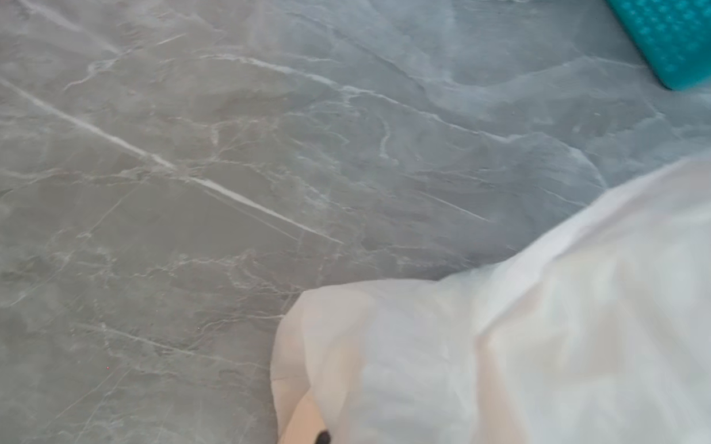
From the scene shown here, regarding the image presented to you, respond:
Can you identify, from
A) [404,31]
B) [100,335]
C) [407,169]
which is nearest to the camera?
[100,335]

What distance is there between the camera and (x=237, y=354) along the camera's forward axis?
0.900 feet

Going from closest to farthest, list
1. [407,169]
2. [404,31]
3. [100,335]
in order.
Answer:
1. [100,335]
2. [407,169]
3. [404,31]

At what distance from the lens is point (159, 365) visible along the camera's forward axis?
26.7 centimetres

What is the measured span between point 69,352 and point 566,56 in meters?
0.491

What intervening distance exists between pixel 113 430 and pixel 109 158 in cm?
19.2

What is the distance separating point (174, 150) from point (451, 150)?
0.236 meters

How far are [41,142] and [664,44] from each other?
55.4 cm

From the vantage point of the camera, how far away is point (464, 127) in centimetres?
35.4

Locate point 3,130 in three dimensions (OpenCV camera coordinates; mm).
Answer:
(-288, -69, 309)

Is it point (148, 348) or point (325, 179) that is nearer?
point (148, 348)

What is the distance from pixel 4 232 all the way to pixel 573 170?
0.467m

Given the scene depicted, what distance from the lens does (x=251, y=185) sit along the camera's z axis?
0.316m

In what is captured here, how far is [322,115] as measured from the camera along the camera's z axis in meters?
0.344

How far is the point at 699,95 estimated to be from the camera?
1.293ft

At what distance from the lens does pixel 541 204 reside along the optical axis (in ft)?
1.108

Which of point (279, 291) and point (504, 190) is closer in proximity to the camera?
point (279, 291)

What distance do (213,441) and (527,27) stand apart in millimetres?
445

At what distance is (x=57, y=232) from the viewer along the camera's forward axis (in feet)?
0.948

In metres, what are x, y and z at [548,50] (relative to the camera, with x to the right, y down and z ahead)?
(0.191, -0.159, 0.393)

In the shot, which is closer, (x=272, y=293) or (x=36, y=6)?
(x=272, y=293)

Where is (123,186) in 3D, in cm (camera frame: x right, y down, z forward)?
(-18.5, -2.6, 30.5)

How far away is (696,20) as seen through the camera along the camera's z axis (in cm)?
33.3
